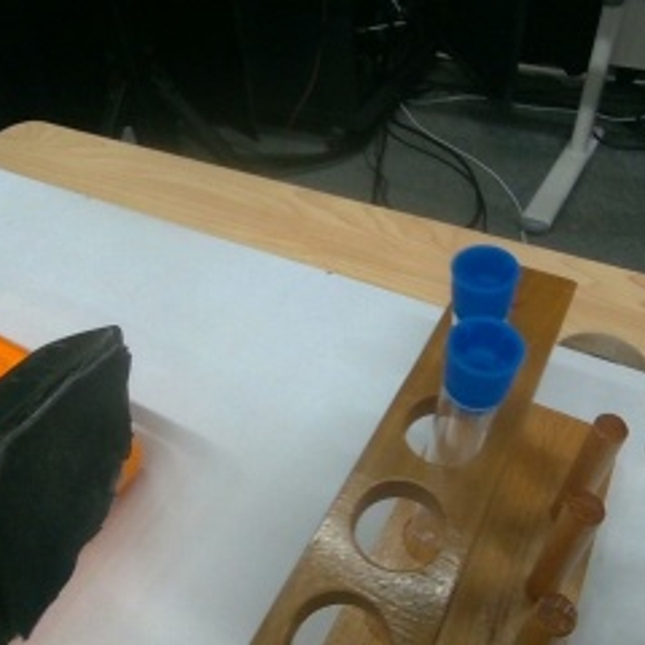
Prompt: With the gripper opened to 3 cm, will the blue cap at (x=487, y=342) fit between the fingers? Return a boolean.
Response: true

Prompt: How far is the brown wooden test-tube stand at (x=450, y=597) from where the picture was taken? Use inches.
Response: The camera is 5.0 in from the brown wooden test-tube stand at (x=450, y=597).

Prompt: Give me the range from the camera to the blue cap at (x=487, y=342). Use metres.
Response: 0.129 m.

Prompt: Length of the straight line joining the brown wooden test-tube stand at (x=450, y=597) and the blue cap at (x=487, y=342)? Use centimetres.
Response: It's about 5.7 cm.

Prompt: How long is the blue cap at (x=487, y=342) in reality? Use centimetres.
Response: I make the blue cap at (x=487, y=342) about 2.0 cm.

